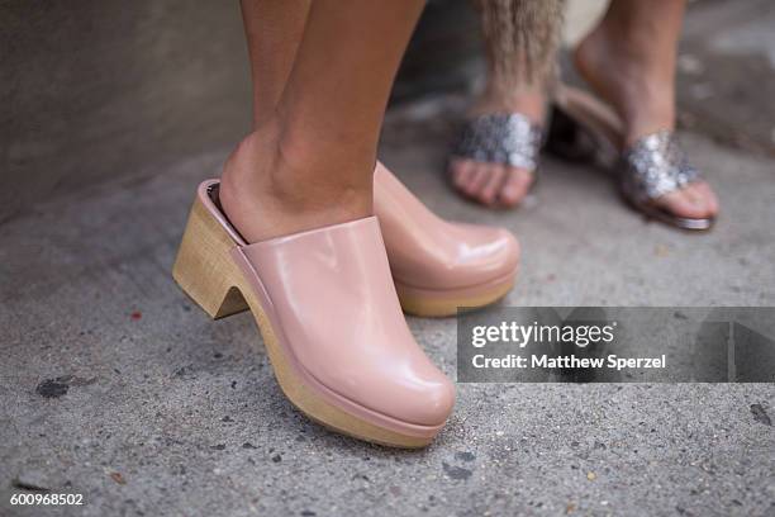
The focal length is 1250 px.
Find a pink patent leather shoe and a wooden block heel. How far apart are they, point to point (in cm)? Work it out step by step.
Pink patent leather shoe: pixel (321, 322), depth ≈ 79.1 cm
Wooden block heel: pixel (208, 266), depth ≈ 83.4 cm
Difference in the image plane ≈ 8.5 cm
Depth difference = 83.4 - 79.1 = 4.3 cm
Distance = √(difference in the image plane² + depth difference²) = √(8.5² + 4.3²) = 9.5 cm
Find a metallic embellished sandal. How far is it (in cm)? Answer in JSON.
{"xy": [628, 164], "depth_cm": 106.7}
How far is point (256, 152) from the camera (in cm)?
80.9
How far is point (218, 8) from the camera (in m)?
1.048
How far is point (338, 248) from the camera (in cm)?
79.4
